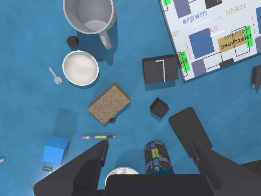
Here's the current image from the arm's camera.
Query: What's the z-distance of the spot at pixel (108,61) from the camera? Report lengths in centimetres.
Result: Roughly 47.3 centimetres from the viewpoint.
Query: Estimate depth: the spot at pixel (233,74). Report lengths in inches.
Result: I'd estimate 19.2 inches.
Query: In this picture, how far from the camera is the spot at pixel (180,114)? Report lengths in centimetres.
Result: 51.8 centimetres or so.
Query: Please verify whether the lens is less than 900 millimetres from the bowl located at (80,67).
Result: yes
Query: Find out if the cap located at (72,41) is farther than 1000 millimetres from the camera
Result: no
